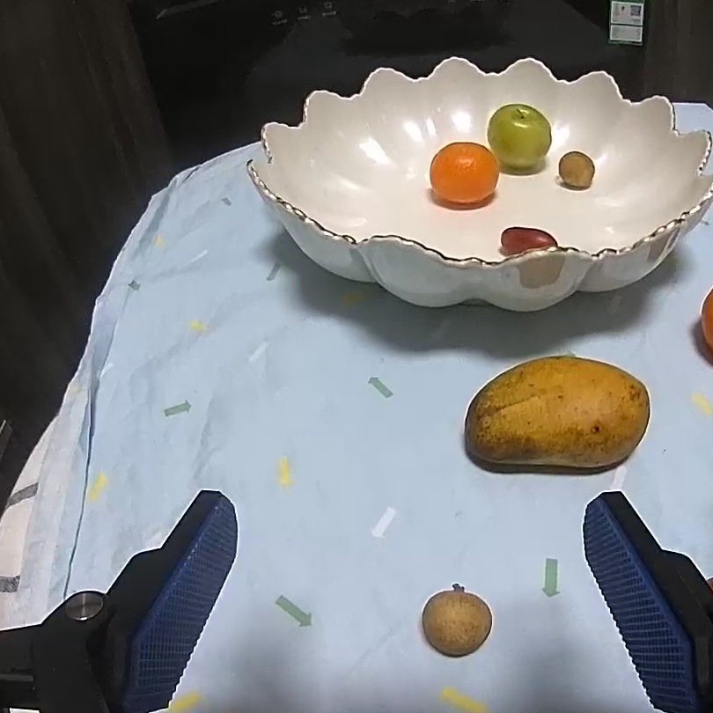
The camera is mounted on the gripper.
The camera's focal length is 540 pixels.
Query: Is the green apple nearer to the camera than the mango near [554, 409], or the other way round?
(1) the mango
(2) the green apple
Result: (1) the mango
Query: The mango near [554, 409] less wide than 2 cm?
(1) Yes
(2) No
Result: (2) No
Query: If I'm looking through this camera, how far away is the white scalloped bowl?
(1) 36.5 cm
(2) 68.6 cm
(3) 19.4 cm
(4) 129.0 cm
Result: (1) 36.5 cm
